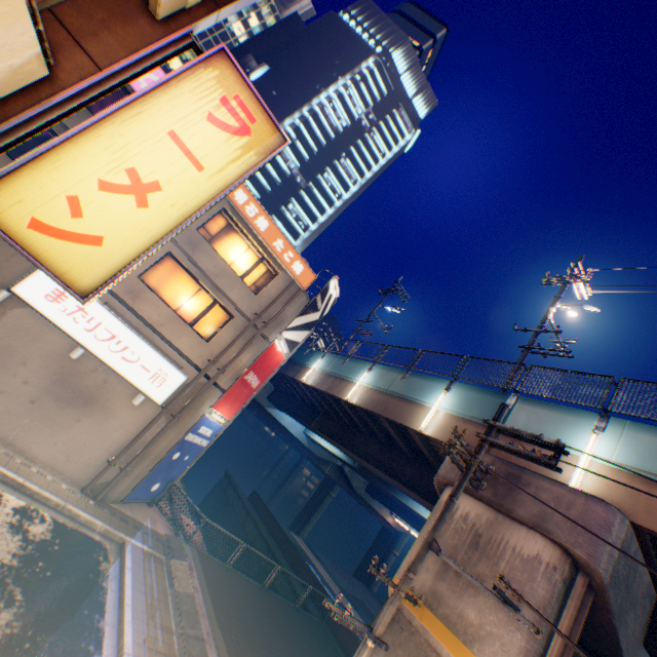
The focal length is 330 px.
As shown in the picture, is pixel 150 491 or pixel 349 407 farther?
pixel 349 407

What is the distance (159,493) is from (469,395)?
46.5 feet

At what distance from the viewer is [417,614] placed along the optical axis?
25.6ft

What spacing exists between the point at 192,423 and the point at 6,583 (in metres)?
7.28

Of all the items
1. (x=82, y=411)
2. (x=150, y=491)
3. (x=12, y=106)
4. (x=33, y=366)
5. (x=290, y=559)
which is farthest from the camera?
(x=290, y=559)

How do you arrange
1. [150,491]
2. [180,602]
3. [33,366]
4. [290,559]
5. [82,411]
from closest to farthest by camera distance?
[180,602]
[33,366]
[82,411]
[150,491]
[290,559]

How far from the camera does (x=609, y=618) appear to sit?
716cm

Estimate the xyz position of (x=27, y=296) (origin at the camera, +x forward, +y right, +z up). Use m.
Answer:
(10.82, -9.92, 1.07)

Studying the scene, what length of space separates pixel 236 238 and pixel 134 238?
11.8 m

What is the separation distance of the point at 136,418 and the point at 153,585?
18.4ft

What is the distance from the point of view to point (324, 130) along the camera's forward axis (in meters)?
47.8

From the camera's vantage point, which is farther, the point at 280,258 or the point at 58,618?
the point at 280,258

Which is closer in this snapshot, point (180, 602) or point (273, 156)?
point (273, 156)

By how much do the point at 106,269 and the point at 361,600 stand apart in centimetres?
3646

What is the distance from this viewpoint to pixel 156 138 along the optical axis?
3.84 m

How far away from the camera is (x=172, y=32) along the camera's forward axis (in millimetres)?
3912

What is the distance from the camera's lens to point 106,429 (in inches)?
486

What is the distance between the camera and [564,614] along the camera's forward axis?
6.72m

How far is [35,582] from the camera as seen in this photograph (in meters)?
7.70

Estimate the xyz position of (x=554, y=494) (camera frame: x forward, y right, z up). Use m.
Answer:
(7.81, 5.38, -3.94)

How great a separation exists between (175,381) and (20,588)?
703 cm

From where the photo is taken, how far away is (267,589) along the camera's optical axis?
16.1 m

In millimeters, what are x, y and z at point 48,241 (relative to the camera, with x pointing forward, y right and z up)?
(3389, -2886, 895)
